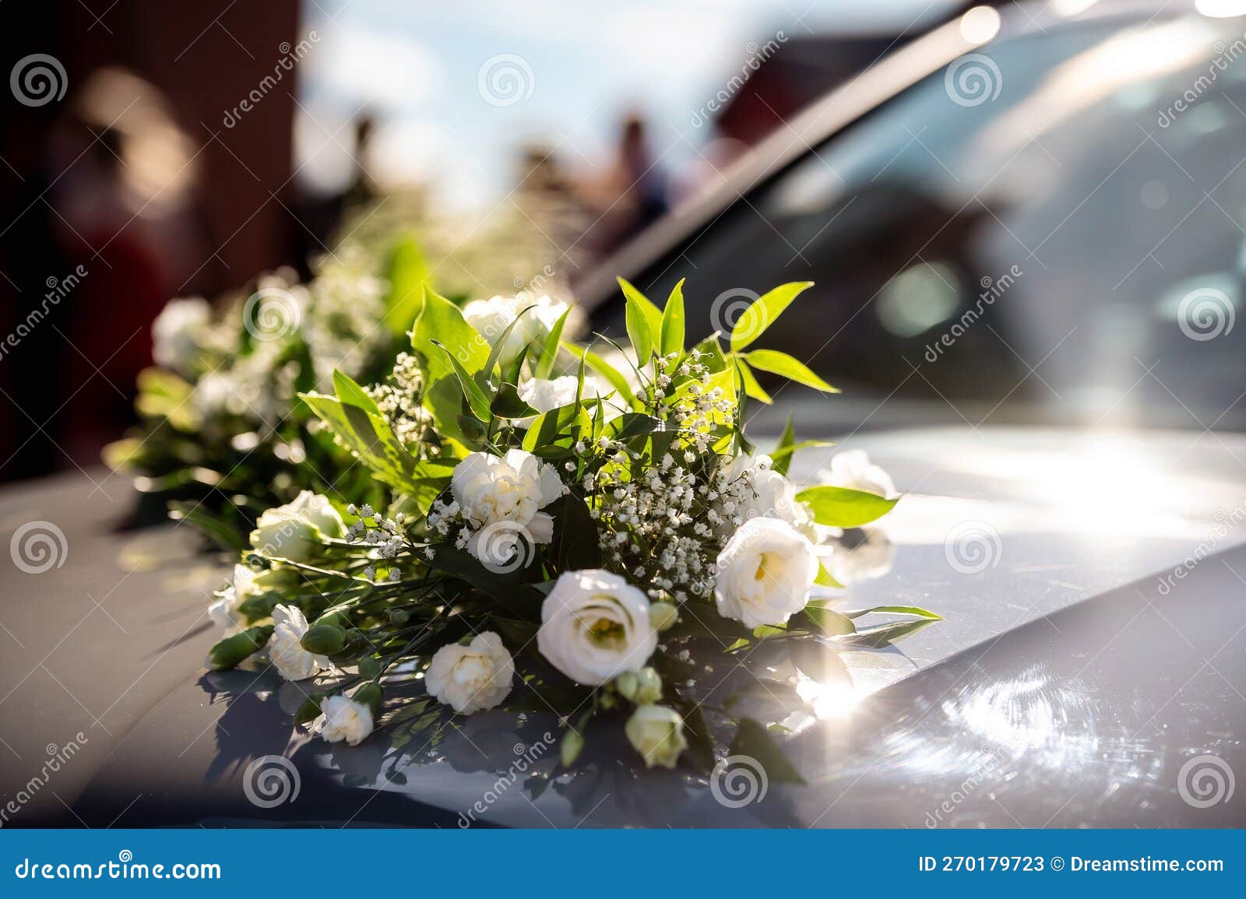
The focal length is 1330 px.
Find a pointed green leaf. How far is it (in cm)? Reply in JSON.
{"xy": [405, 284], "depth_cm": 102.2}
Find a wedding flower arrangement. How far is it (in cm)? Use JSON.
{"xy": [554, 535], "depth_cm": 60.0}
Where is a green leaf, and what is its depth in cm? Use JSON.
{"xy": [438, 363], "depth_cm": 64.1}
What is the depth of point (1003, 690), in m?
0.561
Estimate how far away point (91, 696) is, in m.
0.587
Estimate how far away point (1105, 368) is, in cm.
93.0
